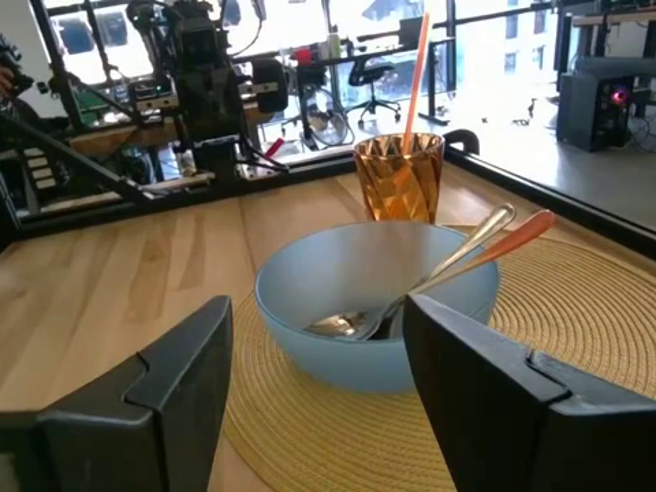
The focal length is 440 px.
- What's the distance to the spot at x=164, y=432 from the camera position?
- 5.8 centimeters
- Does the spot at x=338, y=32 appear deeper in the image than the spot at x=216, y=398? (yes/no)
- yes
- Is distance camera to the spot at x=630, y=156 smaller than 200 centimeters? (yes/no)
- no
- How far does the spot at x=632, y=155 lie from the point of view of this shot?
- 309.4 centimeters
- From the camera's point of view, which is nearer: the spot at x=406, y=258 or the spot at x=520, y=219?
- the spot at x=406, y=258
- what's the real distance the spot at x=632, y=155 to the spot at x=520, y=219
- 317.4 centimeters
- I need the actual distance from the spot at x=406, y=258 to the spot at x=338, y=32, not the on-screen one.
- 428.6 centimeters
